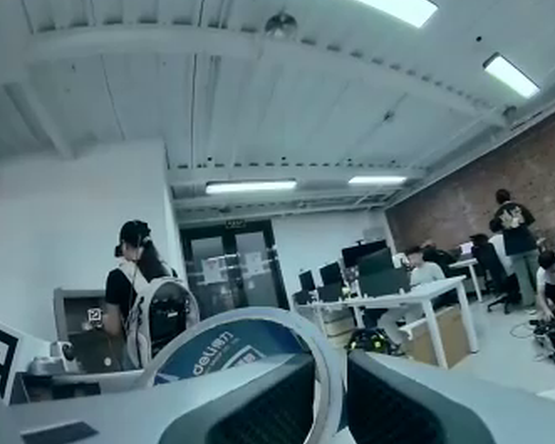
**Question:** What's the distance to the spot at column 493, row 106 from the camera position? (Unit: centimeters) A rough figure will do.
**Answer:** about 274 cm

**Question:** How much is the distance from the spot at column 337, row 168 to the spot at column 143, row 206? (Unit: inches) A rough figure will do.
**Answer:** about 116 in

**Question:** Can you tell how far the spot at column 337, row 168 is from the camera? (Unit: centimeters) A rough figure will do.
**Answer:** about 409 cm

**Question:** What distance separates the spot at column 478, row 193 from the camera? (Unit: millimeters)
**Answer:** about 3484 mm

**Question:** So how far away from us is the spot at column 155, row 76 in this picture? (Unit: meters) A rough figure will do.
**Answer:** about 1.92 m

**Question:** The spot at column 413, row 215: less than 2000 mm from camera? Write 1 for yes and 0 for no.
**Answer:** 0

